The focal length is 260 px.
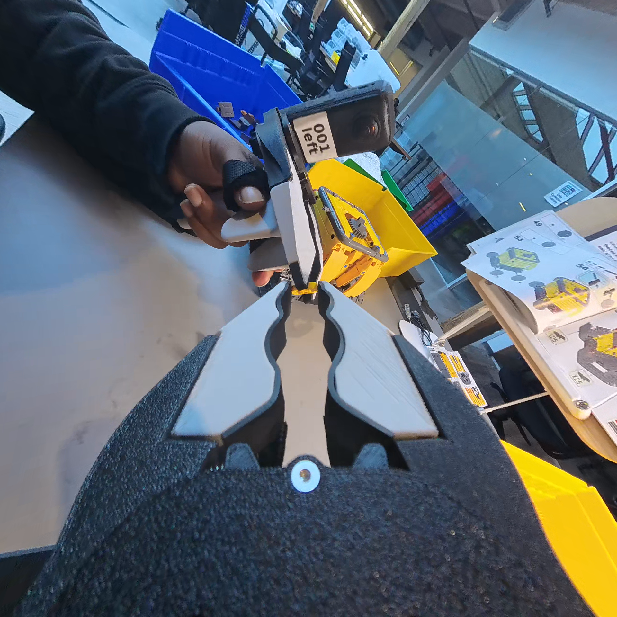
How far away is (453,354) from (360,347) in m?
0.614

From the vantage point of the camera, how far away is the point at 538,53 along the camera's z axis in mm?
3684

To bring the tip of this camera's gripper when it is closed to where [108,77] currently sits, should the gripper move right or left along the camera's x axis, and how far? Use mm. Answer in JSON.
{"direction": "left", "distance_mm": 168}

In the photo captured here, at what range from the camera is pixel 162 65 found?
1.204ft

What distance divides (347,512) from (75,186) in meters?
0.326

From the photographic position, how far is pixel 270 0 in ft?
6.477

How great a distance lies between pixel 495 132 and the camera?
406.8cm

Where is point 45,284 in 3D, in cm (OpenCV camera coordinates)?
(-18.4, -1.7, 18.1)

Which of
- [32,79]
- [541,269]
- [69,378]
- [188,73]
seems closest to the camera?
[69,378]

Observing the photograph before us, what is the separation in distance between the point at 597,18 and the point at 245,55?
5.603 metres

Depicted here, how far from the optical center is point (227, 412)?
6.8 cm

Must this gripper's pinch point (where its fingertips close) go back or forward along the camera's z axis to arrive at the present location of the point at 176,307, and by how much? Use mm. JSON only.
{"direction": "forward", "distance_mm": 82}

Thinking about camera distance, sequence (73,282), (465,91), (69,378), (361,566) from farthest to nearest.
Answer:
(465,91) → (73,282) → (69,378) → (361,566)

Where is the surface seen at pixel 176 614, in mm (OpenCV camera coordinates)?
(-19, 43, 36)

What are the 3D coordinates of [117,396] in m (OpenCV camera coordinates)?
(-0.128, 0.058, 0.172)

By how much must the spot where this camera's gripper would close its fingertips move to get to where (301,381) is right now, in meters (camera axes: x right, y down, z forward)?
(-0.008, 0.093, 0.125)

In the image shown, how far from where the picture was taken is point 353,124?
0.687 feet

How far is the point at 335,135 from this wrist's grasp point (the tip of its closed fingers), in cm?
14.9

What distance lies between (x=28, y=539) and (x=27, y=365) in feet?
0.291

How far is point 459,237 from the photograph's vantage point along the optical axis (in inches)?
177.96

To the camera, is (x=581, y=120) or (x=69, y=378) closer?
(x=69, y=378)

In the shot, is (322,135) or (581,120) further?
(581,120)

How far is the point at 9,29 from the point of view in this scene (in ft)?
0.655

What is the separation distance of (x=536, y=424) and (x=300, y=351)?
2110mm

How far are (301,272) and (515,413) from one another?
225.8cm

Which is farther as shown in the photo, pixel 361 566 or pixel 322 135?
pixel 322 135

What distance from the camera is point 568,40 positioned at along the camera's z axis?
3431 mm
